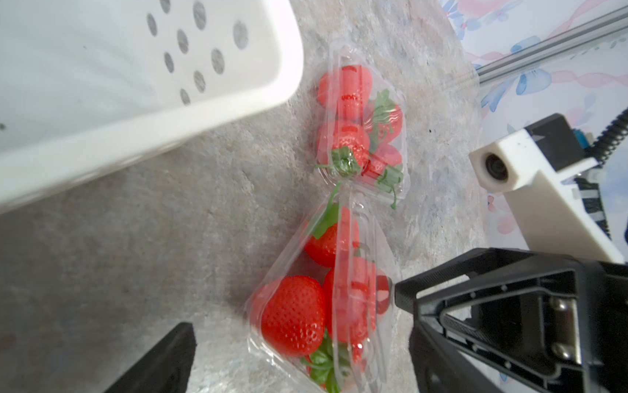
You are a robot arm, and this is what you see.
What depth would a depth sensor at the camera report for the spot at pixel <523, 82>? ~62.4 cm
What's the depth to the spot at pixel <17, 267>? ~8.3 cm
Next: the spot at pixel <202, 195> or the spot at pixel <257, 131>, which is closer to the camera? The spot at pixel <202, 195>
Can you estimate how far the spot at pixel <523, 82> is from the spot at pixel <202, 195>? ~80.1 cm
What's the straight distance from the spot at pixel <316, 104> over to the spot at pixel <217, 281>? ~14.4 cm
